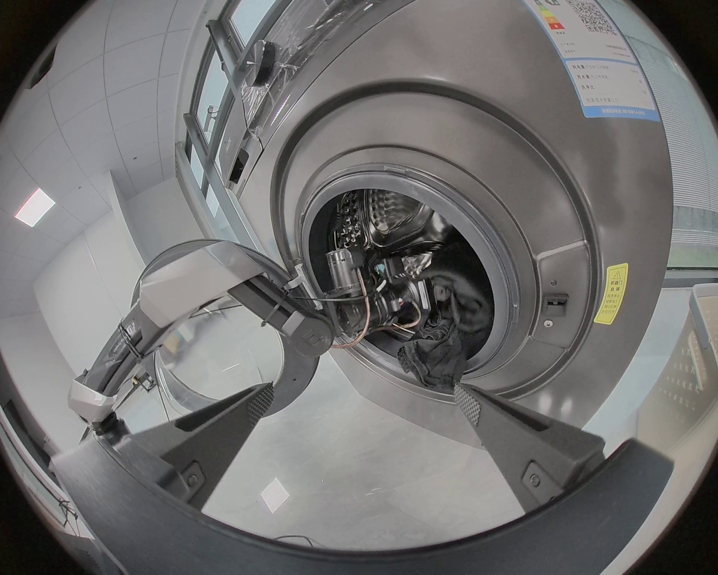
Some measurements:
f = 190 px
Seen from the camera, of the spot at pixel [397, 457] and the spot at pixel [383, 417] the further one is the spot at pixel [383, 417].
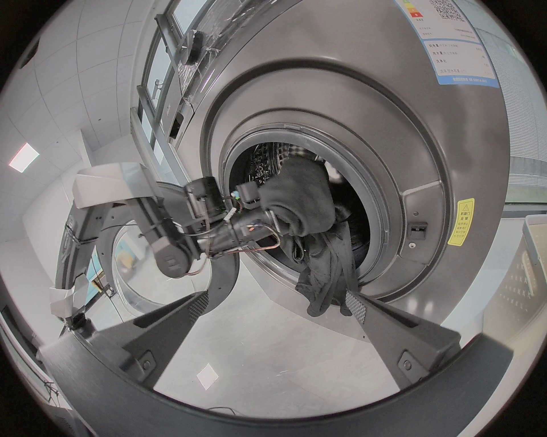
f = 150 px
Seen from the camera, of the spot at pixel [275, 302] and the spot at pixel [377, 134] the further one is the spot at pixel [275, 302].
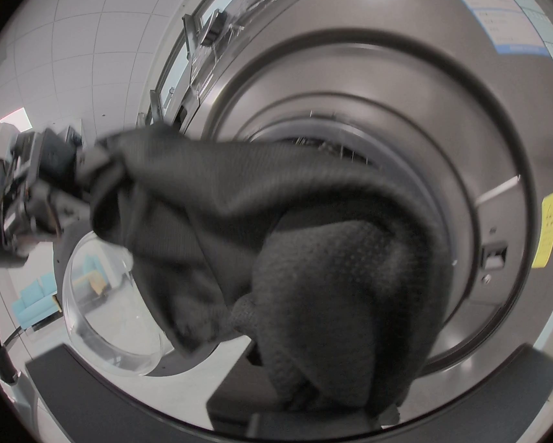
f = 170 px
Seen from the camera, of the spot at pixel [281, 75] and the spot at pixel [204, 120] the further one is the spot at pixel [204, 120].
